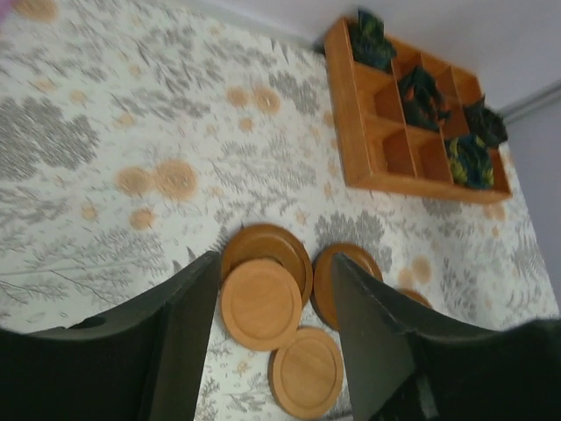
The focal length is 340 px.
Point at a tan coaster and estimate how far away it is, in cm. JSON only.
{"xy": [259, 300], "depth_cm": 34.1}
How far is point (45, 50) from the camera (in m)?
0.326
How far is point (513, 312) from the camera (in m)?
0.584
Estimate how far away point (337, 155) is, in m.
0.482
